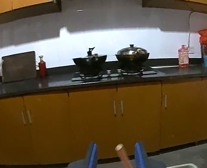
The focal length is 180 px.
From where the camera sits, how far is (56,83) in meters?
1.438

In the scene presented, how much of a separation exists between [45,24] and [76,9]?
36.1cm

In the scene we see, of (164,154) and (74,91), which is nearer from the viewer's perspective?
(74,91)

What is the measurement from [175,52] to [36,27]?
1583 mm

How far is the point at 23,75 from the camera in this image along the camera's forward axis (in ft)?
5.835

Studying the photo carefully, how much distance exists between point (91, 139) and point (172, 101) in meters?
0.758

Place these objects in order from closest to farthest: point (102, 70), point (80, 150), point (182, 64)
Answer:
point (80, 150), point (102, 70), point (182, 64)

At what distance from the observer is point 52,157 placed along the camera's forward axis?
1441 mm

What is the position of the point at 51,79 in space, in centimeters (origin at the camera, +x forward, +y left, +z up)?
(159.9, 48.4, 4.7)

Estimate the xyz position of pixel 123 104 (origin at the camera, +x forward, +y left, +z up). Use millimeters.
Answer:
(1401, -154, -162)

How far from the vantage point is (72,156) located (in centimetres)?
145.6

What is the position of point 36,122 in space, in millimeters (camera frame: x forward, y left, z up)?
(1364, 552, -303)

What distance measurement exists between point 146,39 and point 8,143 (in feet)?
5.748

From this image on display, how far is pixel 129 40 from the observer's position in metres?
1.879

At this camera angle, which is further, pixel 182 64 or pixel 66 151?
pixel 182 64

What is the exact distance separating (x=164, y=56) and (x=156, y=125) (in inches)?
33.49

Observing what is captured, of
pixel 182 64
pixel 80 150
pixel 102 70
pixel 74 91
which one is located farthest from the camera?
pixel 182 64

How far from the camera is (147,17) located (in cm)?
185.2

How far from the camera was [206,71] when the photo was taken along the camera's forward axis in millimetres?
1493

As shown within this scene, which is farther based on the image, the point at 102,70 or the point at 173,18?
the point at 173,18

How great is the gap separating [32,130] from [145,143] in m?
0.996

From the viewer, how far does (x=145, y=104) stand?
1.420m

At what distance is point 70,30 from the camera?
71.41 inches
